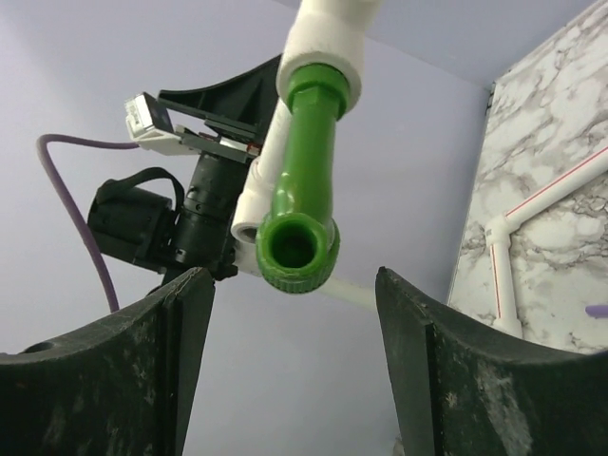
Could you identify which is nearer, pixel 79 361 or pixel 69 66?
pixel 79 361

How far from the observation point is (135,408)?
0.084 metres

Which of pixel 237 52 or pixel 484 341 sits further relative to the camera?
pixel 237 52

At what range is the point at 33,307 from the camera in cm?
56.8

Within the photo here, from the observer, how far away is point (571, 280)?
0.440 metres

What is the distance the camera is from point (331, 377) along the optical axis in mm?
656

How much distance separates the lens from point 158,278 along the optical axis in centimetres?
59.9

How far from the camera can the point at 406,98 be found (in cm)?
76.3

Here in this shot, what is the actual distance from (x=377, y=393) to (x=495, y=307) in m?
0.266

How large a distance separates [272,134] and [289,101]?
0.087 meters

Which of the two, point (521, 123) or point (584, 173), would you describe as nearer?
point (584, 173)

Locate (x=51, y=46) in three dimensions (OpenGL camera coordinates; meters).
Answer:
(-0.431, 0.312, -0.621)

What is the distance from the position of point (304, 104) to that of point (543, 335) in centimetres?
45.9

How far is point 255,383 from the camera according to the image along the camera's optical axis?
627mm

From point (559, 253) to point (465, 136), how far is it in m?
0.386

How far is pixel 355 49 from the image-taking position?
0.157m

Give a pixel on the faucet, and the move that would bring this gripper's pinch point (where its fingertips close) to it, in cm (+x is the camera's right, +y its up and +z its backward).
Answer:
(306, 180), offset (0.6, 3.6, 2.3)

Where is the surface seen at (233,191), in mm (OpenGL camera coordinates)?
(-68, 36, -344)
